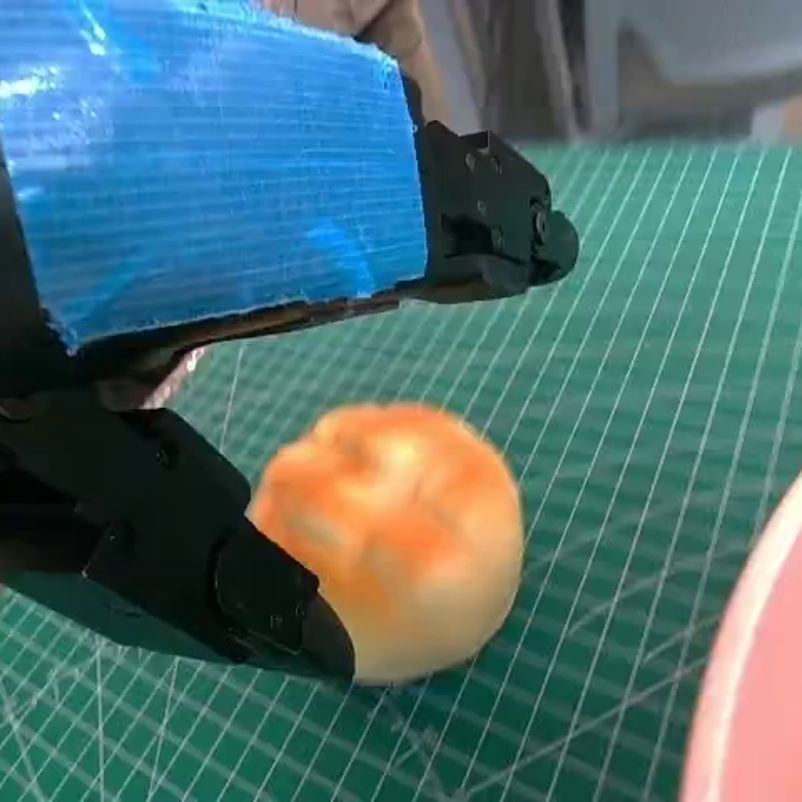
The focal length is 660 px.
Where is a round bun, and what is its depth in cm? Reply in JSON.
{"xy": [388, 535], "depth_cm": 15.0}
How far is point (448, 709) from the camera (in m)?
0.165
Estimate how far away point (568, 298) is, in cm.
24.8
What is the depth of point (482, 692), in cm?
16.4
